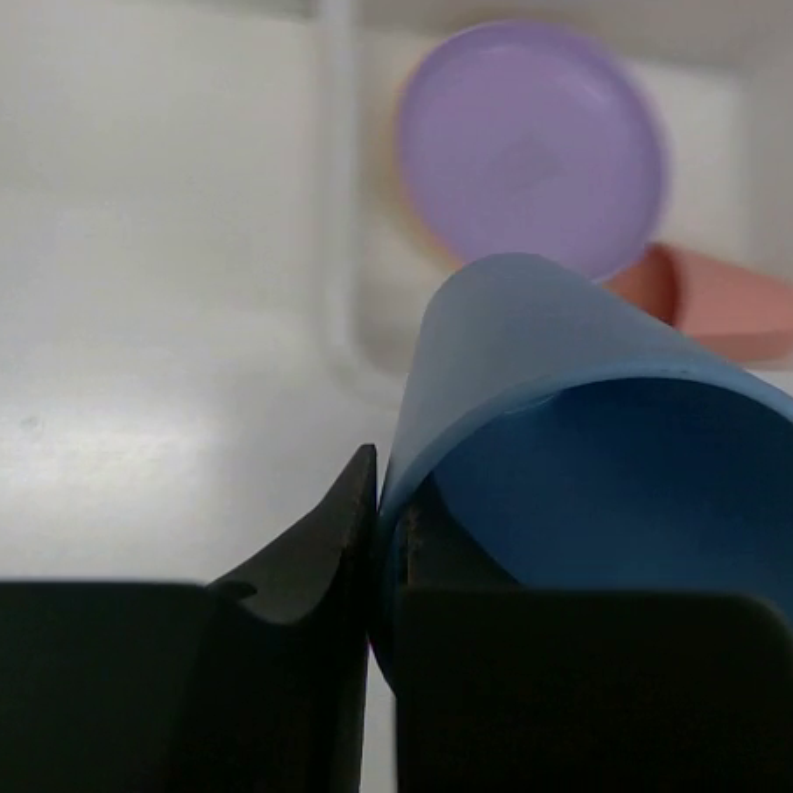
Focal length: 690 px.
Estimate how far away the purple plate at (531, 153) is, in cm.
49.9
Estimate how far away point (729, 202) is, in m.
0.56
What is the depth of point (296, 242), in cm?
46.8
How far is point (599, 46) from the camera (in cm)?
52.9
